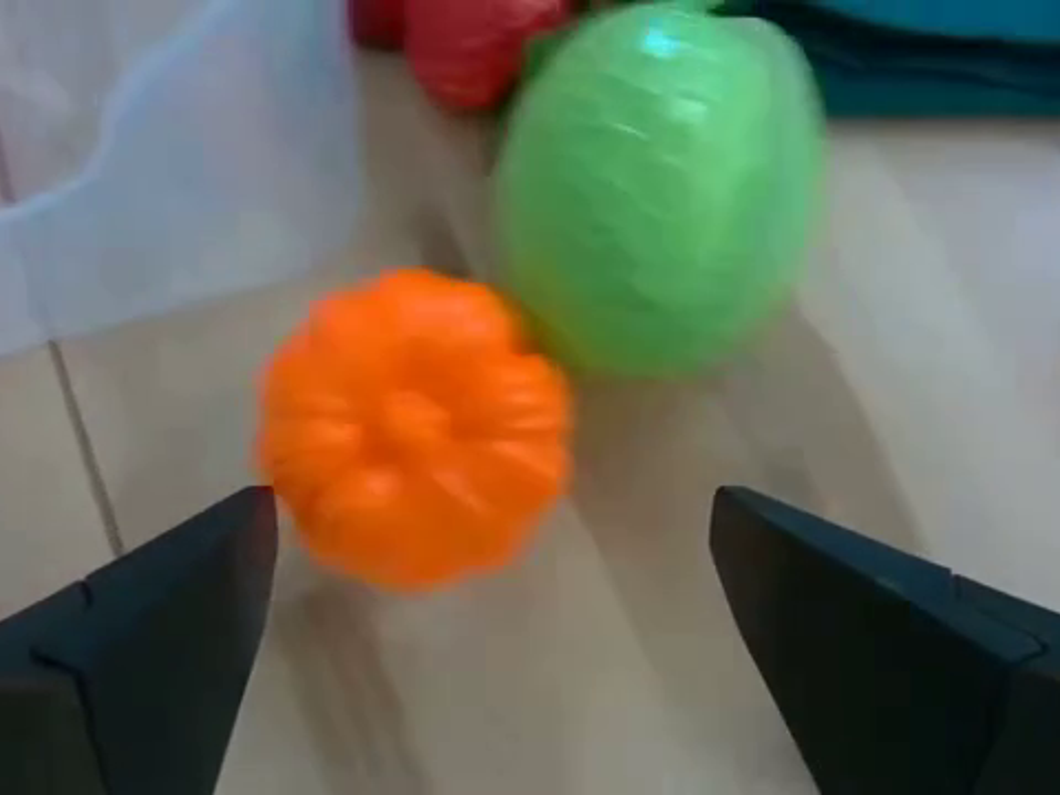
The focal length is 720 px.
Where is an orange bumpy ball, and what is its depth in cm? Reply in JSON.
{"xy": [414, 433], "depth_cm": 10.5}
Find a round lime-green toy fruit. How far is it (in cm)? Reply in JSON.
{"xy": [663, 146], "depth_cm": 10.5}
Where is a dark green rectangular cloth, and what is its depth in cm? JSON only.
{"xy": [908, 56], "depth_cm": 14.0}
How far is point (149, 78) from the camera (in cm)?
15.8
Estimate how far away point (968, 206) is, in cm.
14.5
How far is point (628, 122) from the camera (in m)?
0.106
